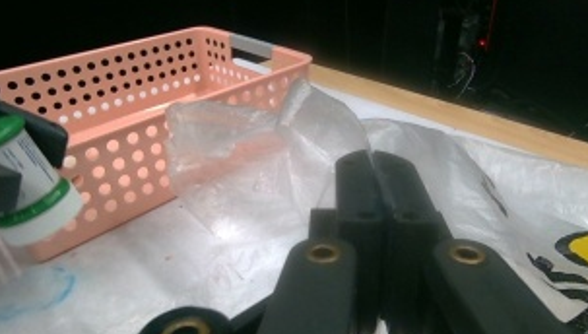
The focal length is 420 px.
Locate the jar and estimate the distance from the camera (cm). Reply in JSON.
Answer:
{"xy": [32, 167], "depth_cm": 21.4}

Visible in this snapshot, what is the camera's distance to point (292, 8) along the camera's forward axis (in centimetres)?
138.4

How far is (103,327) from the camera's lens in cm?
26.5

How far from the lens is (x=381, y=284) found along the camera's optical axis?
0.269 ft

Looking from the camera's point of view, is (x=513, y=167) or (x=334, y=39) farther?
(x=334, y=39)

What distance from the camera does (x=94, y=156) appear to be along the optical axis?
310 mm

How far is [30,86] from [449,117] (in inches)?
17.83

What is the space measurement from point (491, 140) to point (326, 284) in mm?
430

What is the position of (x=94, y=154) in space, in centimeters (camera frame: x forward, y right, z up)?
(31.0, -13.9, 0.9)

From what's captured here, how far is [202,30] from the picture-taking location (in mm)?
538

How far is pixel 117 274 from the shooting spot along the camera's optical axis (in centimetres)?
30.2

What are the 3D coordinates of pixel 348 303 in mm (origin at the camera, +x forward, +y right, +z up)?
(60, 8, -20)

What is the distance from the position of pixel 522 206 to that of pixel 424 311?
0.28 meters

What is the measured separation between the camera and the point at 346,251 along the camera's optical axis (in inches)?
2.88

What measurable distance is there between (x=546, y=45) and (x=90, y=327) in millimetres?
1798

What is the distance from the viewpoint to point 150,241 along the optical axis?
0.33m

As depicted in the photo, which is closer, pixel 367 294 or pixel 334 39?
pixel 367 294

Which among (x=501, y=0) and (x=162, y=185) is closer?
(x=162, y=185)
